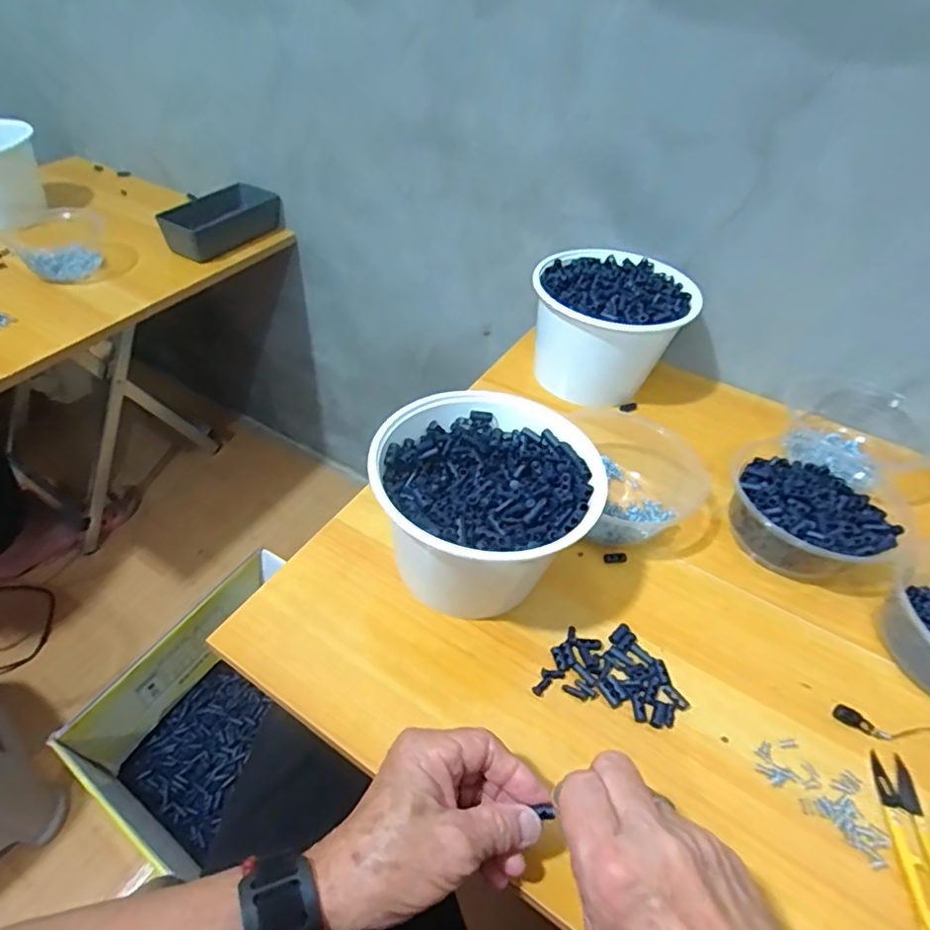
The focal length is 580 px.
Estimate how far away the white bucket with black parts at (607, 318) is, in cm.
65.6
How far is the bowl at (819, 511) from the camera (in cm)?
50.8
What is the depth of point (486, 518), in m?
0.407
